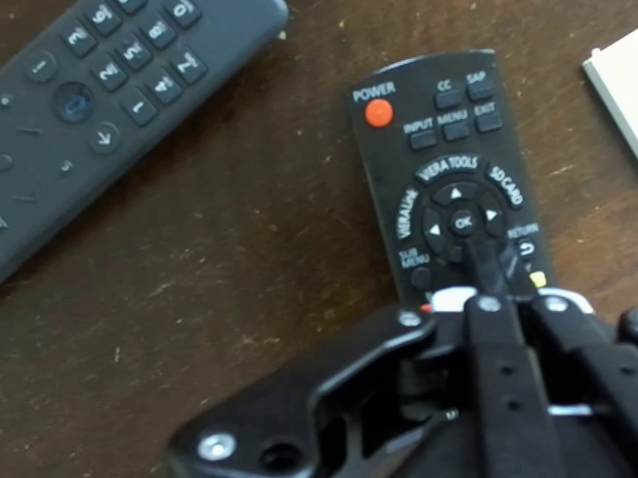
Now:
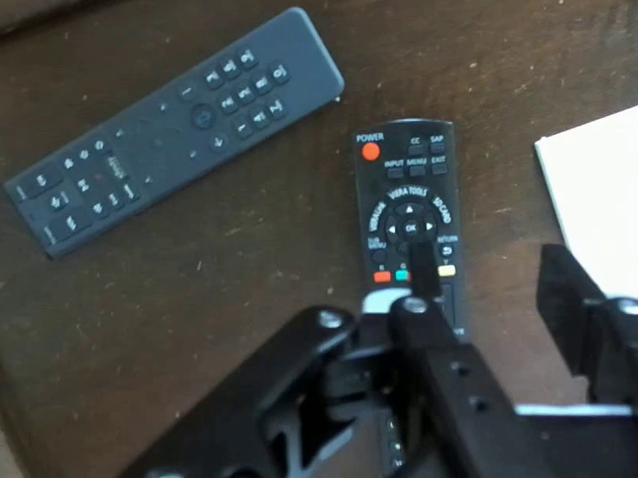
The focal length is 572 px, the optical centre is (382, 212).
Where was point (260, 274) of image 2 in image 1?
[218, 346]
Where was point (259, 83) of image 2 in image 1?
[154, 32]
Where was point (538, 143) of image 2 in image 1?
[589, 60]
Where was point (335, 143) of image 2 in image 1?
[296, 121]
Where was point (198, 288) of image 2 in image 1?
[121, 392]
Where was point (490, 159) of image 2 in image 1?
[526, 99]
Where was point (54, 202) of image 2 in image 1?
out of view
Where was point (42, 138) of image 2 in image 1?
out of view
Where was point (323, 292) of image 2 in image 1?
hidden
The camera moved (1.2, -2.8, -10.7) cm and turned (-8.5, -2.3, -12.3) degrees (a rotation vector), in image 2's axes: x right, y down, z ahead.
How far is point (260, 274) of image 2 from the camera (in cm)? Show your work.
Same point in image 1: (218, 346)
Lens distortion: small
Corrected for the turn = (218, 346) rotated by (8.5, 2.3, 12.3) degrees = (230, 224)
Shift in y = 224 - 274 = -50 px
Pixels from centre = 224 - 212 = 12 px
Depth = (focal length * move down - pixels from centre * move ahead) / shift = (572 * (-2.8) - 12 * (-10.7)) / (-50) = (-1601.6 - (-128.4)) / (-50) = -1473.2 / (-50) = 29.5 cm
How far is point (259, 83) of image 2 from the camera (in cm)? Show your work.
Same point in image 1: (154, 32)
Lens distortion: small
Corrected for the turn = (154, 32) rotated by (8.5, 2.3, 12.3) degrees = (221, -108)
Shift in y = -108 - 83 = -191 px
Pixels from centre = -108 - 212 = -320 px
Depth = (focal length * move down - pixels from centre * move ahead) / shift = (572 * (-2.8) - (-320) * (-10.7)) / (-191) = (-1601.6 - 3424) / (-191) = -5025.6 / (-191) = 26.3 cm
